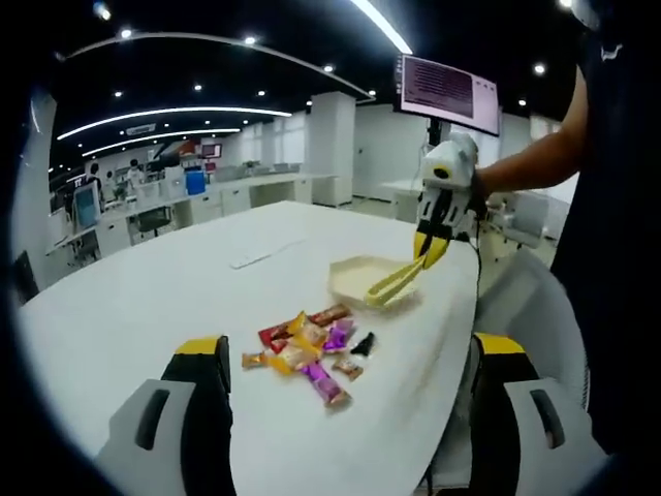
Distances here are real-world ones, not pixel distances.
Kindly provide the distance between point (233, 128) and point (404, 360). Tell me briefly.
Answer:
Straight-line distance, point (233, 128) to point (404, 360): 303.8 inches.
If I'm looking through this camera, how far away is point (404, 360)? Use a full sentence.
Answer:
Along the camera's viewing axis, point (404, 360) is 11.9 inches out.
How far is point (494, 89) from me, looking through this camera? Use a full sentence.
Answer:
Looking through the camera, point (494, 89) is about 30.6 inches away.
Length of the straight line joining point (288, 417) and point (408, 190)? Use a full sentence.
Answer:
Measured point to point, point (288, 417) and point (408, 190) are 91.3 inches apart.
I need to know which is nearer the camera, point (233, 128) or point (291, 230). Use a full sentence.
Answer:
Comparing point (233, 128) with point (291, 230), the nearer to the camera is point (291, 230).
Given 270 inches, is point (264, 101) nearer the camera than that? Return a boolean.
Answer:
True
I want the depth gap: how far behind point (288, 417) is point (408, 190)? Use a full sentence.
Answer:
From the camera, point (408, 190) is more distant than point (288, 417) by 80.6 inches.
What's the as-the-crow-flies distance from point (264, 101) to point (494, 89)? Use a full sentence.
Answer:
Going straight from point (264, 101) to point (494, 89) covers 214.3 inches.
